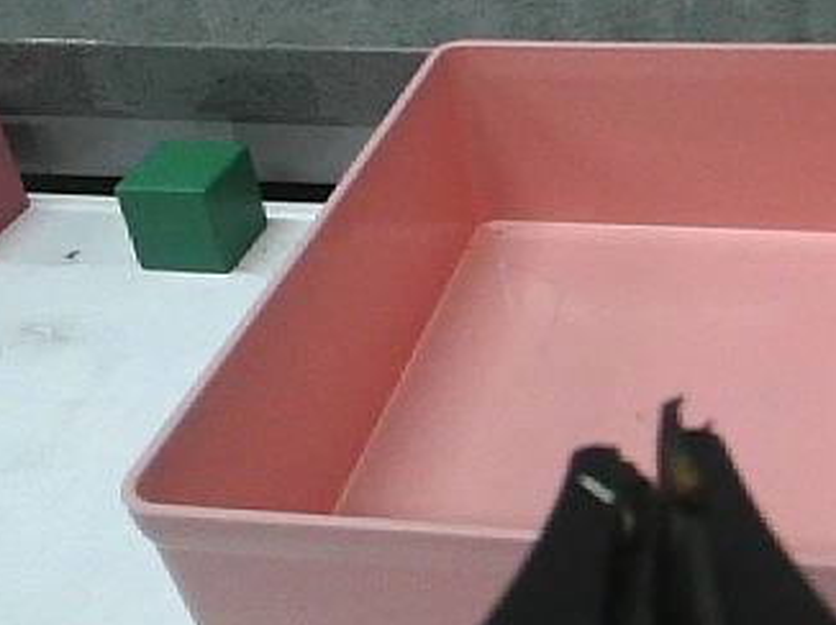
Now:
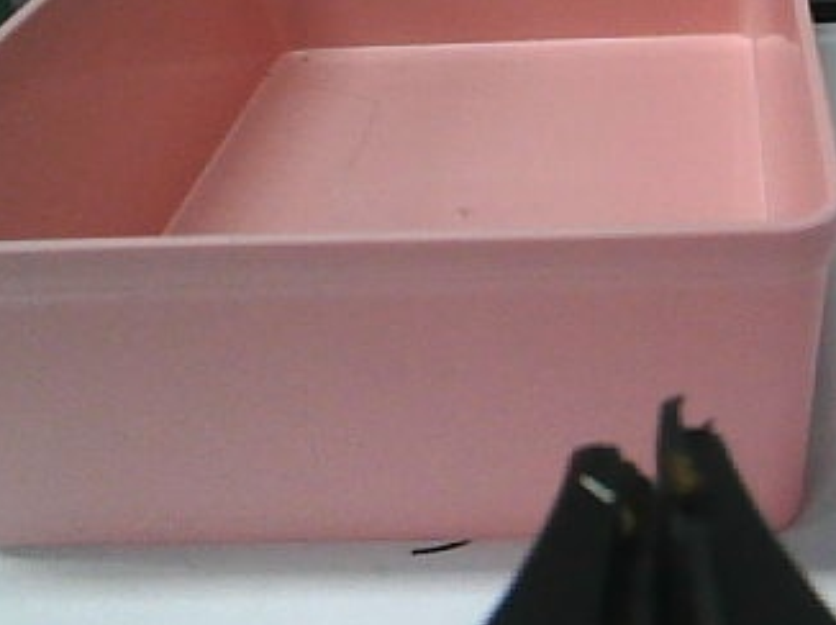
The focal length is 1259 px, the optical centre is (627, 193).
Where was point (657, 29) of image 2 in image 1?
[816, 227]
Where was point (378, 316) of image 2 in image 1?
hidden
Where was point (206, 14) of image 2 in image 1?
[424, 210]
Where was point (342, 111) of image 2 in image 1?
[532, 294]
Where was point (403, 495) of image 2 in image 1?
out of view
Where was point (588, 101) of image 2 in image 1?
[751, 300]
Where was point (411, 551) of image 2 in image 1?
out of view
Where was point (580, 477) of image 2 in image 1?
on the gripper
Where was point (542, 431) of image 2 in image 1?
out of view
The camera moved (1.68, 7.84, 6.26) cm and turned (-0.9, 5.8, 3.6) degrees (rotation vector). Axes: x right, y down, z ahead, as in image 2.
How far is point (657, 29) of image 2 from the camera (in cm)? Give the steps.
In image 1: (816, 227)
Lens distortion: small
Without the rotation = (816, 227) rotated by (0.9, -5.8, -3.6) degrees = (688, 199)
Disparity in y = 199 - 29 = 170 px
Pixels from centre = 199 - 193 = 6 px
Depth = (focal length * move down - pixels from centre * move ahead) / disparity = (1259 * 7.84 - 6 * 6.26) / 170 = (9870.56 - 37.56) / 170 = 9833 / 170 = 57.8 cm
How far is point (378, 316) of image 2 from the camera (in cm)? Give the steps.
In image 1: hidden, so can't triangulate
Estimated depth ≈ 28.1 cm
